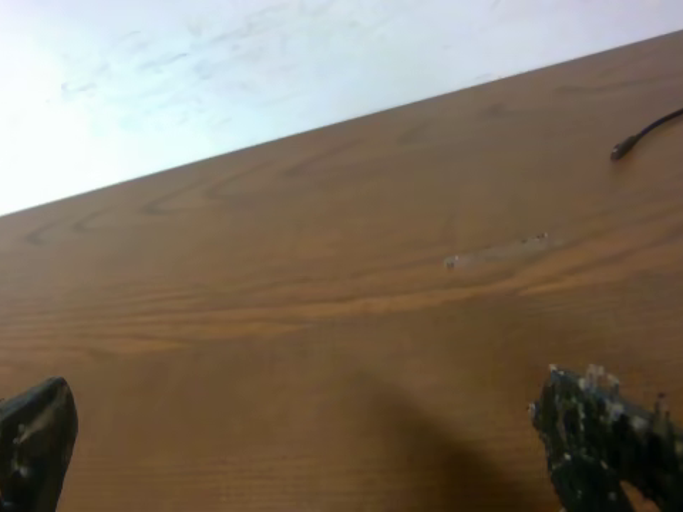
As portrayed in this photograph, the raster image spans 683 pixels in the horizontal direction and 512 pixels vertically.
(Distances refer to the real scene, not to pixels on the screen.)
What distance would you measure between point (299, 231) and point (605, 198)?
24.8 centimetres

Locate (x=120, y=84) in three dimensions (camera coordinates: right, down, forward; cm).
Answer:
(-28.4, -22.0, 56.4)

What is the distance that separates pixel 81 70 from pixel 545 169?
54.8cm

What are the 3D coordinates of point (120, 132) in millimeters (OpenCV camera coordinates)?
(-304, -169, 606)

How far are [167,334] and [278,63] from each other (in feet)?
1.146

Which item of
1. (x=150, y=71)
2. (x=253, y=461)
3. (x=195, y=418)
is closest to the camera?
(x=253, y=461)

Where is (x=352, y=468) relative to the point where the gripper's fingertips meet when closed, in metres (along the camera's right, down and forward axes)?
(0.015, 0.080, 0.156)

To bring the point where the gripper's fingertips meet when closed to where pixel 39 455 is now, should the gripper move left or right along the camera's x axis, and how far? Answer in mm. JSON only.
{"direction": "left", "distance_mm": 46}

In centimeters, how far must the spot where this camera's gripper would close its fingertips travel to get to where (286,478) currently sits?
18.5

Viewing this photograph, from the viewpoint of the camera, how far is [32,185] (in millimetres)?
664

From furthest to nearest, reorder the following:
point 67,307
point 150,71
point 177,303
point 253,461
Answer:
point 150,71 > point 67,307 > point 177,303 > point 253,461

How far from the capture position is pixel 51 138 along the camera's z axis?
61.4 cm

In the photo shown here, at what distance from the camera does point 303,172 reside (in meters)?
0.521

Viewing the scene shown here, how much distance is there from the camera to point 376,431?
264mm

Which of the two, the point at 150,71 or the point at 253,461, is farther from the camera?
the point at 150,71

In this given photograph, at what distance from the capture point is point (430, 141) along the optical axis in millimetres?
495

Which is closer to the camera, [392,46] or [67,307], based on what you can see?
[67,307]

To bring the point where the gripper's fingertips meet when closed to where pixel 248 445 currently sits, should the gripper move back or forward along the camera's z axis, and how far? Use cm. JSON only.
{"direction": "forward", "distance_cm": 18.1}

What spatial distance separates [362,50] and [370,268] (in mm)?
296

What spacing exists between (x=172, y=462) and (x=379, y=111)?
0.457 meters

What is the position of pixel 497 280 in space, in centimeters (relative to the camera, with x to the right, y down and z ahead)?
(10.5, 1.7, 32.7)

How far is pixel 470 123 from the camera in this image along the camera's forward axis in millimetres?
501

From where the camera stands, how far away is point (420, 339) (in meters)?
0.306

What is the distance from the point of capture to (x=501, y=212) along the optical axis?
1.251 feet

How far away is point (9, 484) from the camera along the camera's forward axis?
0.075 m

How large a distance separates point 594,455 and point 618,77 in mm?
521

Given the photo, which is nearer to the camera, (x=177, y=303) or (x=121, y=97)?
(x=177, y=303)
